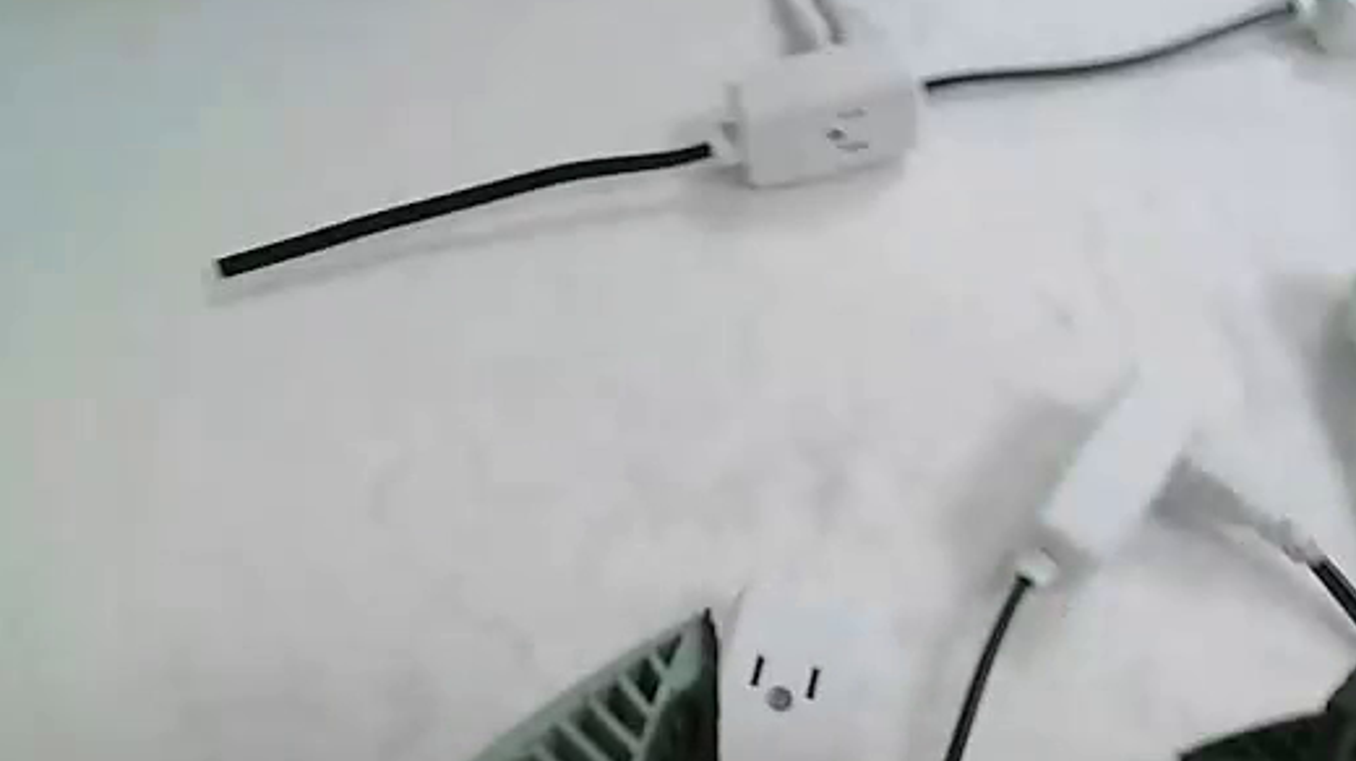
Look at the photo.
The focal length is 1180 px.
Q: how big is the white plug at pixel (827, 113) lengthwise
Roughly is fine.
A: 5 centimeters
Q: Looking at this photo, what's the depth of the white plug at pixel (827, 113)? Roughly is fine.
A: 29 centimeters
